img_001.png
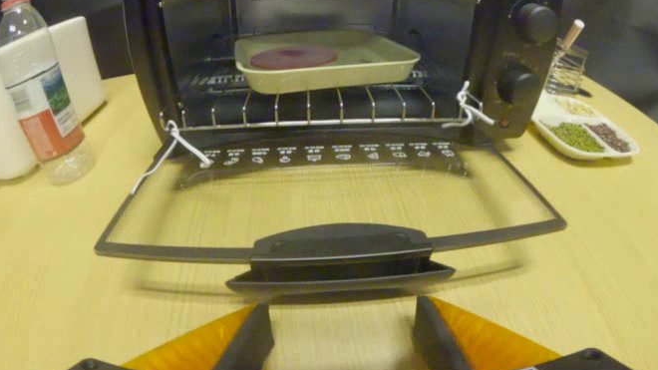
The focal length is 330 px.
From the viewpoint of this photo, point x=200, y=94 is 28.5 centimeters away.
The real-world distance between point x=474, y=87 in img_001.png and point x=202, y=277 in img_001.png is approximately 26.8 centimeters.
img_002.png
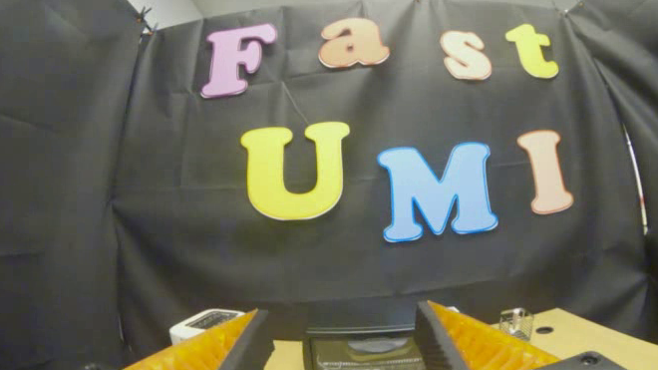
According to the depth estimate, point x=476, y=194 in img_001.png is 24.0 centimeters from the camera.
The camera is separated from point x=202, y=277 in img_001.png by 19.0 centimeters.
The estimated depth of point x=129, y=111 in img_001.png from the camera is 38.6 centimeters.
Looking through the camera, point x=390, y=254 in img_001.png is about 15.1 centimeters away.
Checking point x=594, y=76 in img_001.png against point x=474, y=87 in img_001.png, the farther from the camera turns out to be point x=594, y=76 in img_001.png.
